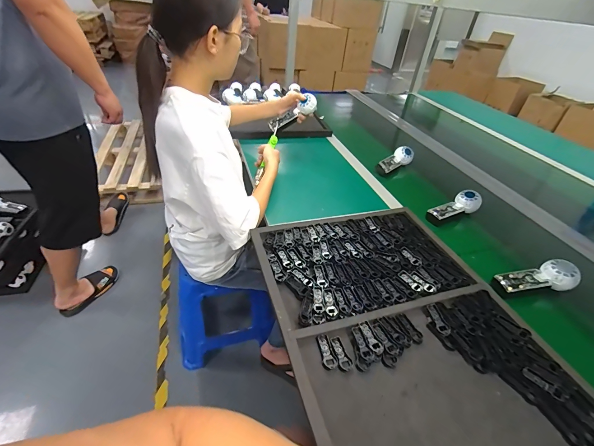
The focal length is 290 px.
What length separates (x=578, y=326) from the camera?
0.843 meters

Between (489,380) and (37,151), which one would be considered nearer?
(489,380)

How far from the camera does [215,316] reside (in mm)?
1284

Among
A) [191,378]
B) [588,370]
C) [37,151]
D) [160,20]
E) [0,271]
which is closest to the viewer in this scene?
[160,20]

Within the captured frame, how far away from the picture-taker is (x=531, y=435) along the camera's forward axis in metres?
0.396

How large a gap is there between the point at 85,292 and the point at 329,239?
3.839 ft

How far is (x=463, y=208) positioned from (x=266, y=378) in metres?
0.907

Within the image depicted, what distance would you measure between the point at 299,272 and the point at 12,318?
1472 millimetres

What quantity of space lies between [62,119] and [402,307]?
1.119 m

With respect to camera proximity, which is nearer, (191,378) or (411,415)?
(411,415)

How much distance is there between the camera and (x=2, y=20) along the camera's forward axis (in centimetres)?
72.9

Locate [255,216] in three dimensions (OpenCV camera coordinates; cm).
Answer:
(-9.6, -1.4, 67.6)

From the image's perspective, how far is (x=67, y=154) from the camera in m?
0.996

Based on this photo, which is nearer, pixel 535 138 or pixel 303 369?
pixel 303 369

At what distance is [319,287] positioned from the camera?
55.0 cm

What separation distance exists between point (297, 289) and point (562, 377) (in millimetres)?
428

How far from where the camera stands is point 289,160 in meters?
1.011

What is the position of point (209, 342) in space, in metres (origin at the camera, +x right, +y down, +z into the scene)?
(-0.325, 0.444, 1.081)

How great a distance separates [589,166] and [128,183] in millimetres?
2845

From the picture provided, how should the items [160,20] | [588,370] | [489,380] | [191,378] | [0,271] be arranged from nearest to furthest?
1. [489,380]
2. [160,20]
3. [588,370]
4. [191,378]
5. [0,271]

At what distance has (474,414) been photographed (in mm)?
415

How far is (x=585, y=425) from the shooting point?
410 millimetres

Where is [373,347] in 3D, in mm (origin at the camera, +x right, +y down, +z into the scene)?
(121, 198, 466)
